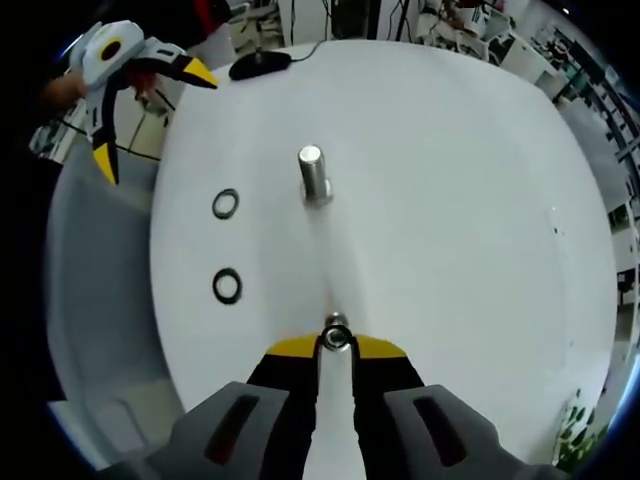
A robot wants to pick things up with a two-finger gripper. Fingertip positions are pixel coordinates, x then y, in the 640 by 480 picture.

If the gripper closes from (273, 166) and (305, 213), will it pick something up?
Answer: No

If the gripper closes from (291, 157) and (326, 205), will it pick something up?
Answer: Yes

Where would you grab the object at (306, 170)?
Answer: [[296, 185], [331, 168]]

